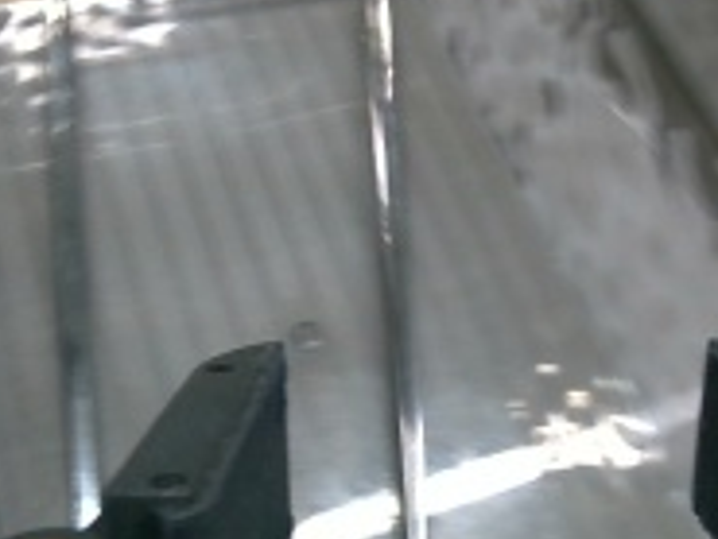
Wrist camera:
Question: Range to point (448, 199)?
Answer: 9.3 inches.

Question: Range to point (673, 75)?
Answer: 6.8 inches.

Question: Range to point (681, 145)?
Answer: 6.8 inches.

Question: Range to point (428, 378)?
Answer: 8.1 inches.

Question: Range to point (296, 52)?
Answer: 10.3 inches.

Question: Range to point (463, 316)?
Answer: 8.6 inches.

